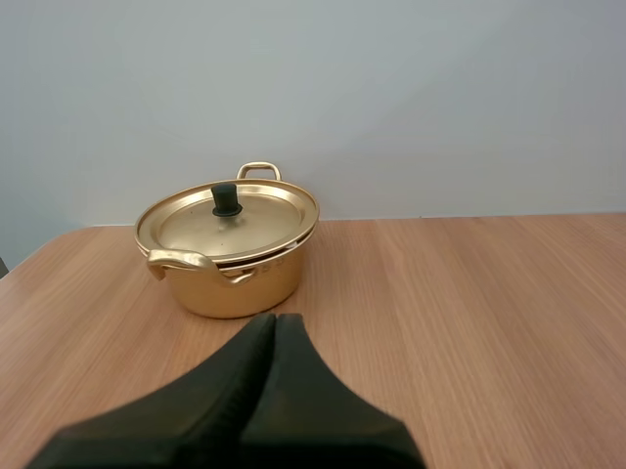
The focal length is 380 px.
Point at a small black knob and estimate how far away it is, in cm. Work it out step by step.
Location: (226, 200)
Endpoints: (226, 182), (227, 217)
Size in pixels = √((227 - 226)² + (217 - 182)²) = 35 px
Physical size ≈ 3.1 cm
Distance = focal length · physical size / size in pixels = 380 · 3.1 / 35 = 33.7 cm
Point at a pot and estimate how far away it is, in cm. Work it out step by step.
Location: (230, 283)
Endpoints: (158, 279), (318, 210)
Size in pixels = √((318 - 158)² + (279 - 210)²) = 174 px
Physical size ≈ 15.0 cm
Distance = focal length · physical size / size in pixels = 380 · 15.0 / 174 = 32.8 cm
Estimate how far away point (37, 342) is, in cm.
32.4
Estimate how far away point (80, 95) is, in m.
0.43
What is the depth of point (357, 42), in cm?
40.1
